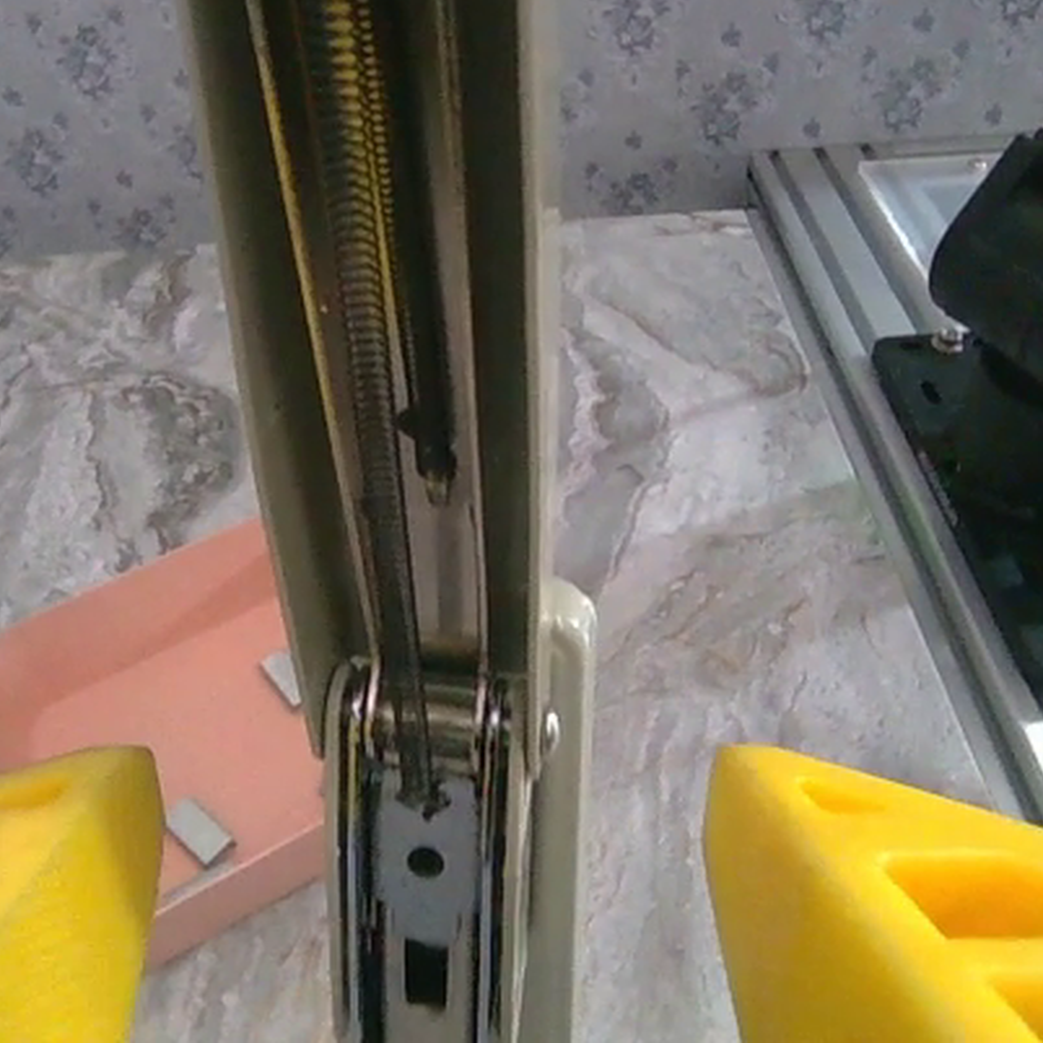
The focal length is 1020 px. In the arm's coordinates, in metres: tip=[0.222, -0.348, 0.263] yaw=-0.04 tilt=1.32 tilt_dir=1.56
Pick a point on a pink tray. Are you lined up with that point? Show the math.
Pink tray: pixel (107, 694)
Where the gripper would land if lowered straight down: (431, 804)
Error right in the image ≈ -0.155 m
Error up in the image ≈ 0.187 m
Image right, in the arm's axes = (cos(yaw), sin(yaw)) = (cos(-0.04), sin(-0.04)) = (0.999, -0.040)
Image up, in the arm's axes = (-sin(yaw), cos(yaw)) = (0.040, 0.999)
Move = error right × image right + error up × image up = -0.155 × (0.999, -0.040) + 0.187 × (0.040, 0.999) = (-0.147, 0.193) m
New position = tip + move = (0.222, -0.348) + (-0.147, 0.193) = (0.075, -0.155) m
Length of the move = √((-0.147)² + 0.193²) = 0.243 m
Lined up (within 0.02 m)? 0.243 ≥ 0.02, so no
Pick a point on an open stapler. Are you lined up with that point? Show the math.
Open stapler: pixel (406, 317)
Where the gripper would land if lowered straight down: (431, 804)
Error right in the image ≈ 0.003 m
Error up in the image ≈ 0.016 m
Image right, in the arm's axes = (cos(yaw), sin(yaw)) = (cos(-0.04), sin(-0.04)) = (0.999, -0.040)
Image up, in the arm's axes = (-sin(yaw), cos(yaw)) = (0.040, 0.999)
Move = error right × image right + error up × image up = 0.003 × (0.999, -0.040) + 0.016 × (0.040, 0.999) = (0.004, 0.016) m
New position = tip + move = (0.222, -0.348) + (0.004, 0.016) = (0.226, -0.332) m
Length of the move = √(0.004² + 0.016²) = 0.016 m
Lined up (within 0.02 m)? 0.016 < 0.02, so yes
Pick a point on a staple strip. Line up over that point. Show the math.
Staple strip: pixel (195, 836)
Where the gripper would land if lowered straight down: (431, 804)
Error right in the image ≈ -0.107 m
Error up in the image ≈ 0.125 m (measured parallel to the ground, though from here the point appears below the landing spot)
Image right, in the arm's axes = (cos(yaw), sin(yaw)) = (cos(-0.04), sin(-0.04)) = (0.999, -0.040)
Image up, in the arm's axes = (-sin(yaw), cos(yaw)) = (0.040, 0.999)
Move = error right × image right + error up × image up = -0.107 × (0.999, -0.040) + 0.125 × (0.040, 0.999) = (-0.102, 0.129) m
New position = tip + move = (0.222, -0.348) + (-0.102, 0.129) = (0.120, -0.219) m
Length of the move = √((-0.102)² + 0.129²) = 0.164 m
Already lined up (within 0.02 m)? 0.164 ≥ 0.02, so no
